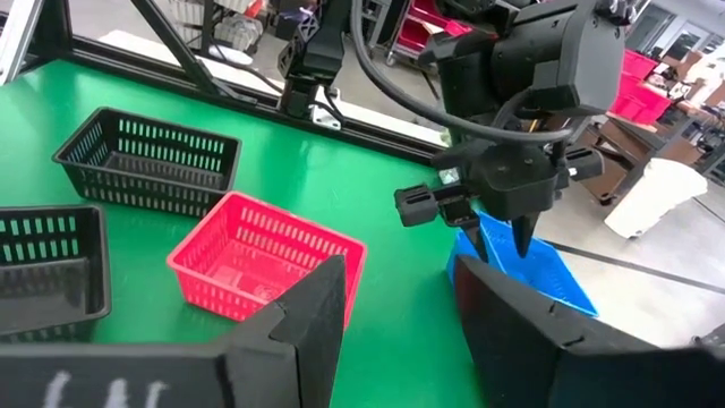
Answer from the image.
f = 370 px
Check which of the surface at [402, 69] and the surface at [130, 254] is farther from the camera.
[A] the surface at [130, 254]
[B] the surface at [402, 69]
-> B
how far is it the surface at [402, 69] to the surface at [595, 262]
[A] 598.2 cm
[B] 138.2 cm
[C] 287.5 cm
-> C
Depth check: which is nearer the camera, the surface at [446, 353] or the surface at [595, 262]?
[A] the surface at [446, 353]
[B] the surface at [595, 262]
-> A
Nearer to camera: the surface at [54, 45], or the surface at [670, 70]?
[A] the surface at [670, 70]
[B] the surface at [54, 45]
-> B
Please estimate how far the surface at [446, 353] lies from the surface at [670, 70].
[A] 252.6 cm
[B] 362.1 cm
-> B
